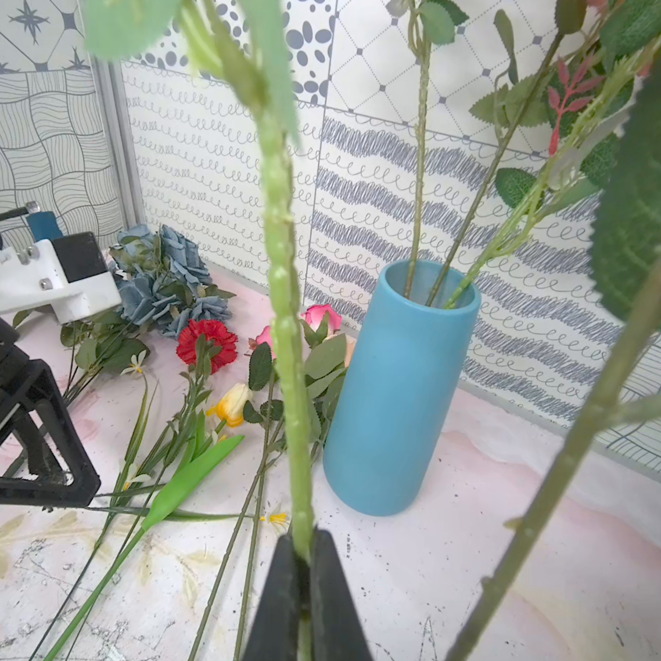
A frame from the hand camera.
Input: If a vertical line is drawn on the image halfway between the yellow tulip @ column 230, row 406 and the blue vase @ column 412, row 346, is the blue vase @ column 412, row 346 to its left or right?
Options: right | left
Output: right
Input: After a quarter turn counterclockwise, is the red bloom @ column 211, row 329 above or below the blue vase @ column 412, row 346?
Options: below | above
Output: below
Input: If a sonar at the camera pinged, whose echo would come back first, the blue vase @ column 412, row 346 or the red bloom @ column 211, row 329?
Options: the blue vase | the red bloom
Output: the blue vase
